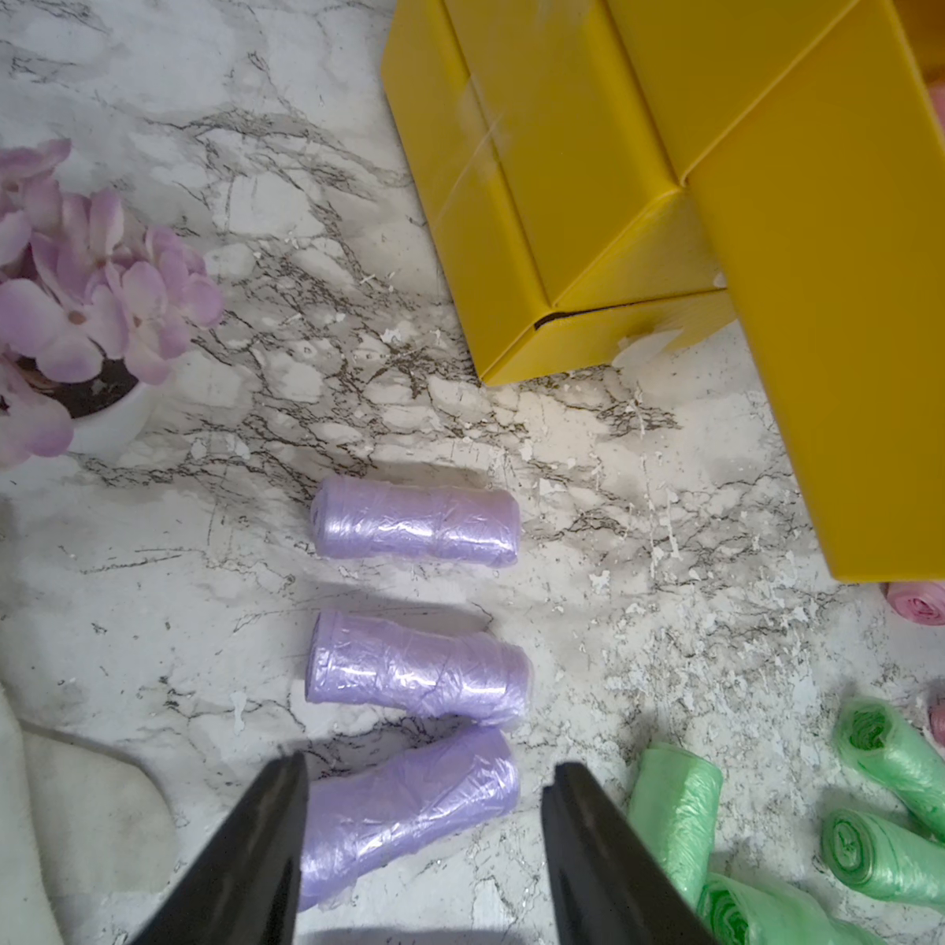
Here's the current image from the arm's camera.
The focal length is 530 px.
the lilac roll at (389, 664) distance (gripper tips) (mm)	133
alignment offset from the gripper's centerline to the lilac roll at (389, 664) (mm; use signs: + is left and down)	[13, 79]
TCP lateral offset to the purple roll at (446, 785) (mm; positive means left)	-11
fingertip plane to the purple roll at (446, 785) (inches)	3.3
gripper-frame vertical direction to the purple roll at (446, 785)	down
